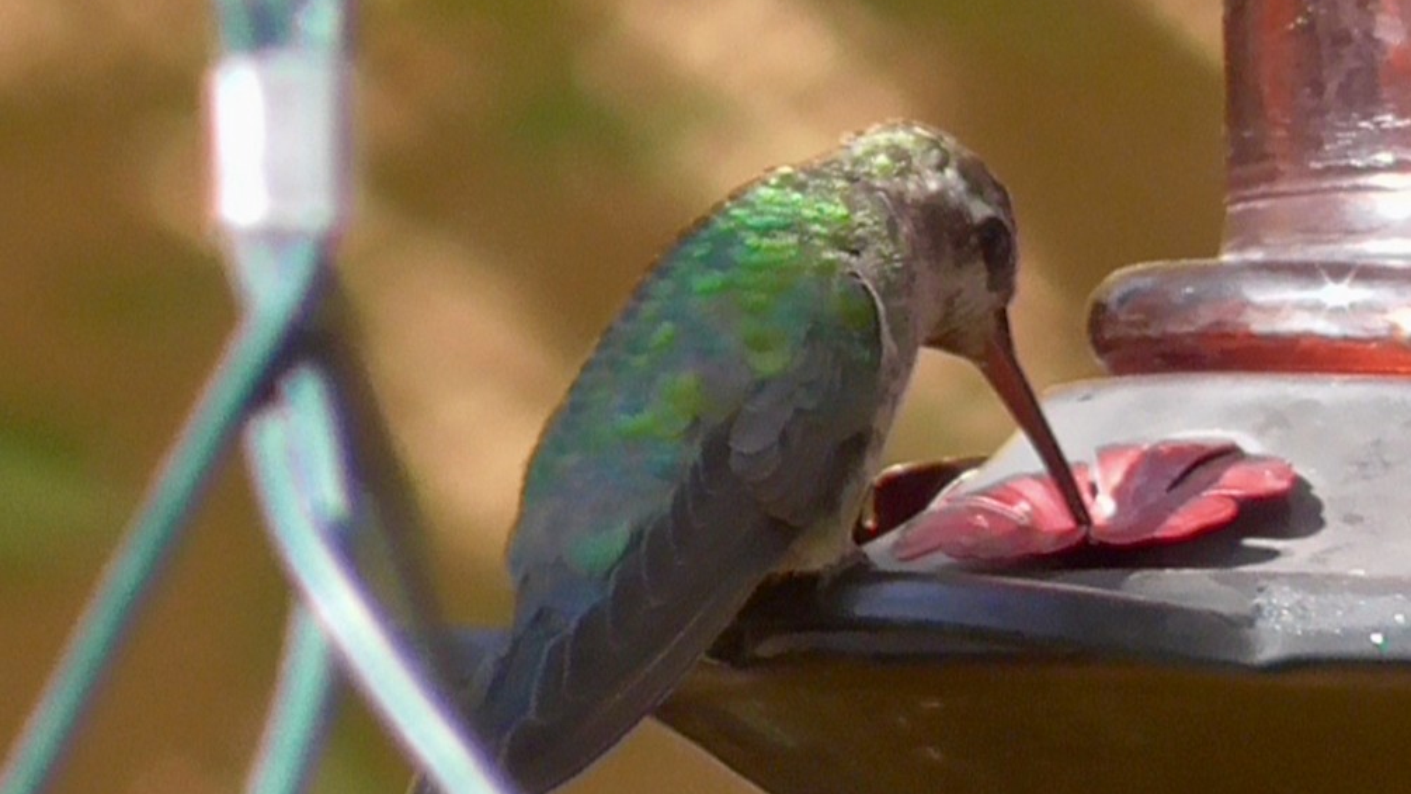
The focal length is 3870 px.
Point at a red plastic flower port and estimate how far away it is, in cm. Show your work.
Pixel: (1115, 505)
Edges: (896, 541), (1290, 467)
Size in the image = sqrt((1290 - 896)^2 + (541 - 467)^2) = 401 px
True size: about 3.4 cm
Depth = focal length * true size / size in the image = 3870 * 3.4 / 401 = 32.8 cm
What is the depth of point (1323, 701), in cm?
29.8
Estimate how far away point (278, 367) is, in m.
0.218
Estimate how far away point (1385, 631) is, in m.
0.290
